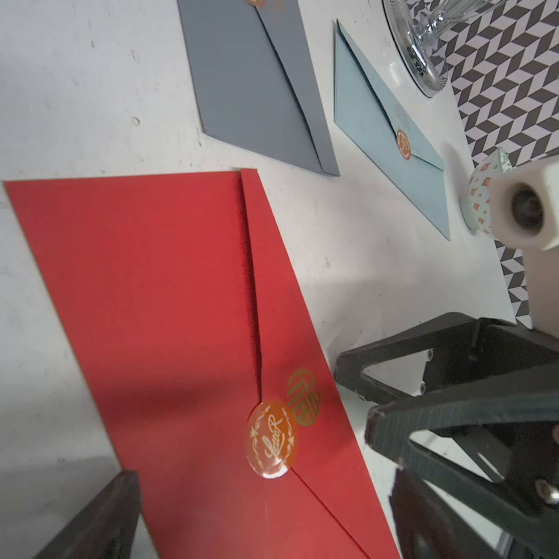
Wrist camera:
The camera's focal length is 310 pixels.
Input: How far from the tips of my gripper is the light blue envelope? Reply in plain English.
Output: roughly 30.8 cm
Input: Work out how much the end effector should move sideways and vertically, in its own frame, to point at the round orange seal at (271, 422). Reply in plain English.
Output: The sideways and vertical offset from the gripper's axis to the round orange seal at (271, 422) is 0.9 cm to the right and 2.3 cm down.
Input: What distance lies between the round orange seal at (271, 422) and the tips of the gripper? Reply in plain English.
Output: The round orange seal at (271, 422) is 4.8 cm away.
